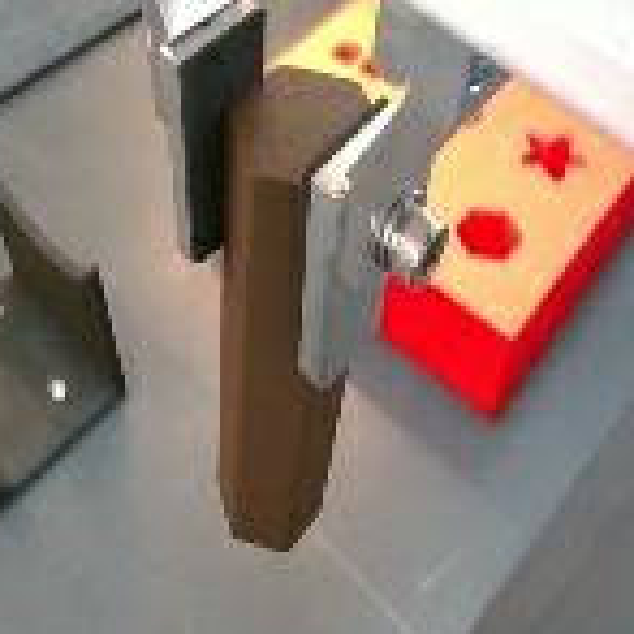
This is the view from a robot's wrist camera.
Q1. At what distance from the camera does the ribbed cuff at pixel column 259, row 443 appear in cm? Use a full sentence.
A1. I don't see a ribbed cuff.

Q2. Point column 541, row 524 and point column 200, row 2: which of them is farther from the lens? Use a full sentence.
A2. In this photo, of point column 541, row 524 and point column 200, row 2, the more distant one is point column 541, row 524.

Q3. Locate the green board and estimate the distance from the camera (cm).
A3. I can't spot any green board.

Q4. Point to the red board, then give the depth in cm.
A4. column 506, row 295, 35.7 cm

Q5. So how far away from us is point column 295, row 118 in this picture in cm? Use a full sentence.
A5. The depth of point column 295, row 118 is 13.8 cm.

